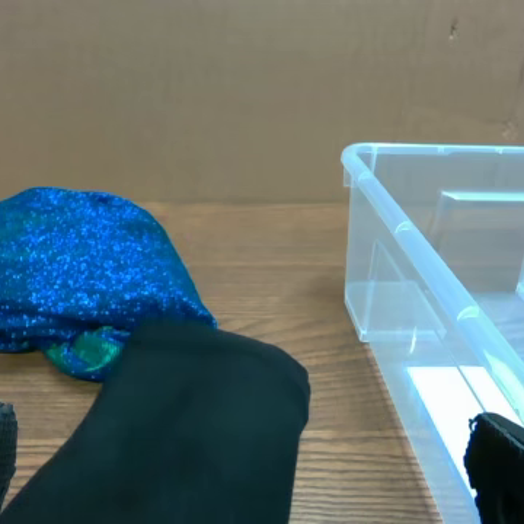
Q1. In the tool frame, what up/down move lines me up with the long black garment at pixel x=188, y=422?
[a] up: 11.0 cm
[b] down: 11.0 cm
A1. [b]

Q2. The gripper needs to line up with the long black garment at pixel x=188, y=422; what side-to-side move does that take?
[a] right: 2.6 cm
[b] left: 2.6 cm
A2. [b]

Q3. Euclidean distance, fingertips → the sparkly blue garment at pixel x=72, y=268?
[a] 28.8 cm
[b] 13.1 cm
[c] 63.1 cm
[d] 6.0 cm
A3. [a]

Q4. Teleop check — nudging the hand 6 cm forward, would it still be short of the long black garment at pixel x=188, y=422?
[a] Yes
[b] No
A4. [a]

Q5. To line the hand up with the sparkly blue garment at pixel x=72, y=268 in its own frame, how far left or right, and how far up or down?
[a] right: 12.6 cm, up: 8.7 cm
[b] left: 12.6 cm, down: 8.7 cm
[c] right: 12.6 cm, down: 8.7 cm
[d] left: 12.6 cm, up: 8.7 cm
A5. [b]

